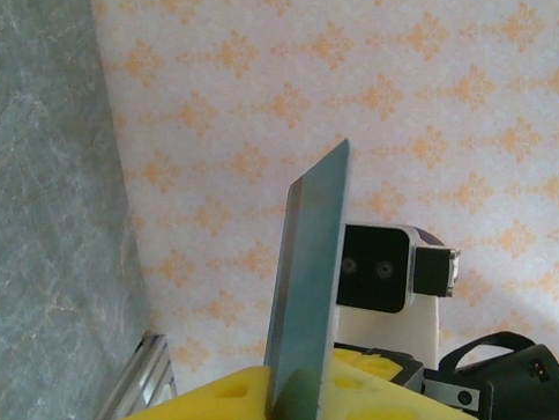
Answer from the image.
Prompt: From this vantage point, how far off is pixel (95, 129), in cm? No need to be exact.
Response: ~52 centimeters.

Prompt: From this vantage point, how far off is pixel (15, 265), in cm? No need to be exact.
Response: ~36 centimeters.

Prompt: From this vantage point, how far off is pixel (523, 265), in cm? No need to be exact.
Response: ~65 centimeters.

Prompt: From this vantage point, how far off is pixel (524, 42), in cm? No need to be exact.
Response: ~58 centimeters.

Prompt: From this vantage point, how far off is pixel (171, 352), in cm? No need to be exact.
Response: ~70 centimeters.

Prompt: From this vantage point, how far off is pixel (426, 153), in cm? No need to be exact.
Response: ~62 centimeters.

